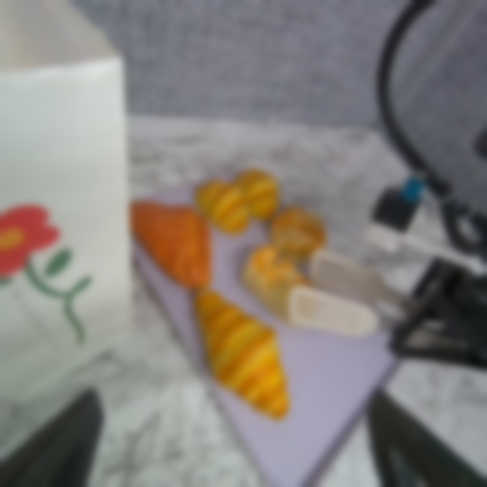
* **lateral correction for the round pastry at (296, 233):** Right.
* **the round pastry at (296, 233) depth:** 38.7 cm.
